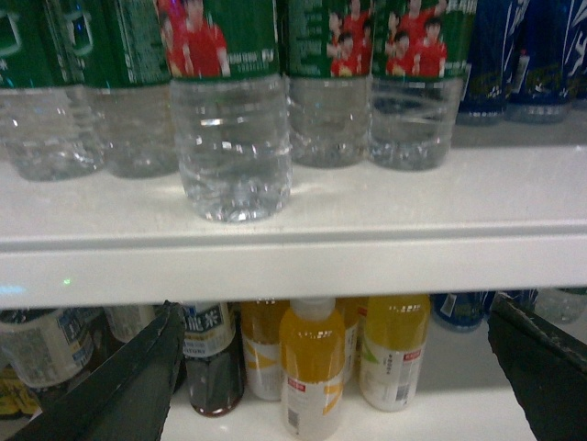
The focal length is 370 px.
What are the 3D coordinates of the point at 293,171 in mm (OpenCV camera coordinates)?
(-6, -42, 270)

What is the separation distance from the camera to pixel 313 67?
237 millimetres

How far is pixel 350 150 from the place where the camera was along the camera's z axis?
0.27 meters

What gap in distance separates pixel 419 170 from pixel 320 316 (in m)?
0.15

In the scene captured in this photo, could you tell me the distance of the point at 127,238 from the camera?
0.19m

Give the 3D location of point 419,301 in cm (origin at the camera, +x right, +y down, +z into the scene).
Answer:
(11.9, 7.3, 36.4)

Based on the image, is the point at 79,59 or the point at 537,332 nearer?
the point at 537,332

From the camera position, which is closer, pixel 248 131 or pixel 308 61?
pixel 248 131

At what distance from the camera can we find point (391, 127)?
25.6 centimetres

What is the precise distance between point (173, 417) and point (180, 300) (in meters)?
0.30

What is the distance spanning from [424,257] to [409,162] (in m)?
0.10

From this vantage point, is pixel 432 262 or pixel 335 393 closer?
pixel 432 262

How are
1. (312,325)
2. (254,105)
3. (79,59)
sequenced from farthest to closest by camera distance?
1. (312,325)
2. (79,59)
3. (254,105)

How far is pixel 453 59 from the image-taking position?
22.7 cm

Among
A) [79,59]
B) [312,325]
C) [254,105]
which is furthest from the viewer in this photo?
[312,325]

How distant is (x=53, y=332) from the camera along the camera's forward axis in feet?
1.06

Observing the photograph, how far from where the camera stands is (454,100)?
0.25 meters

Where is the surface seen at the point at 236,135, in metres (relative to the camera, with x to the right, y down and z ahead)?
(-0.031, -0.045, 0.176)

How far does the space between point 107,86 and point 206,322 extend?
0.22 m

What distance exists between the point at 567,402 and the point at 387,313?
29.2 cm

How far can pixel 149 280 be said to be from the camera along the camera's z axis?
189 mm

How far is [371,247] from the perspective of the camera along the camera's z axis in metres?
0.19

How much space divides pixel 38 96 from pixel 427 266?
259 mm
